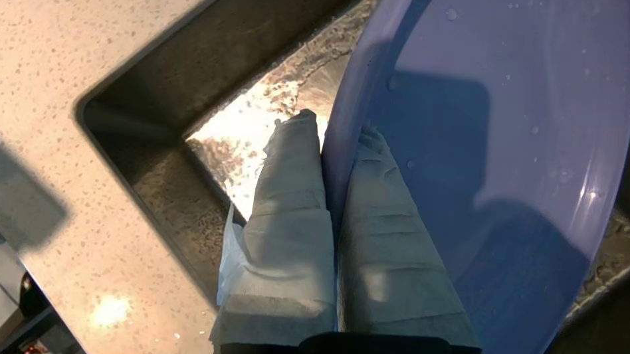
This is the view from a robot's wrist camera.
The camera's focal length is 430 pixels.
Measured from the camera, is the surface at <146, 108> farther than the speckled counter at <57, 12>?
Yes
